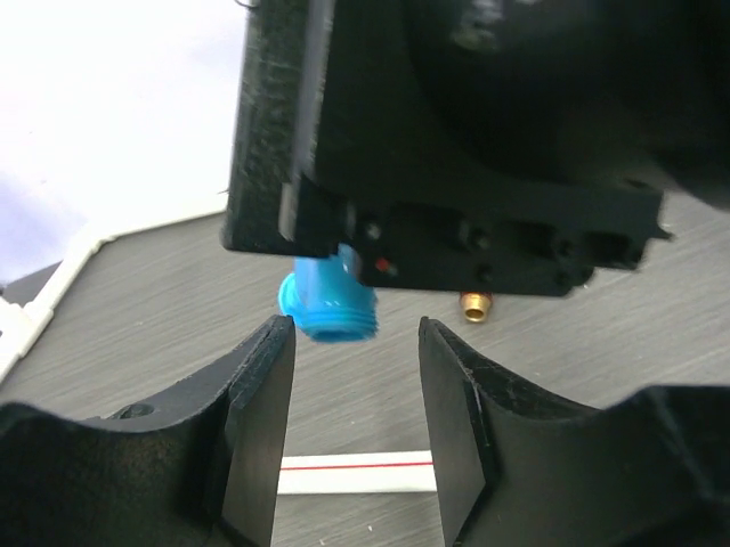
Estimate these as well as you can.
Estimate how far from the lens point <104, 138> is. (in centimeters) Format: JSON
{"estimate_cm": 63.7}
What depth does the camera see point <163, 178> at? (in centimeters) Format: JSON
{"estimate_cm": 69.4}
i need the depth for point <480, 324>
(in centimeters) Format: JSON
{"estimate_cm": 37.4}
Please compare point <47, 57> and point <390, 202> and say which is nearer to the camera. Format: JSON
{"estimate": "point <390, 202>"}
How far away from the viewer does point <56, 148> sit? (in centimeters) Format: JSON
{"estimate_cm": 63.3}
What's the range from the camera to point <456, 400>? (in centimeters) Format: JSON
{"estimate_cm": 9.2}
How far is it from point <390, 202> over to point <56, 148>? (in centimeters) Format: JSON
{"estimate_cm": 74.2}
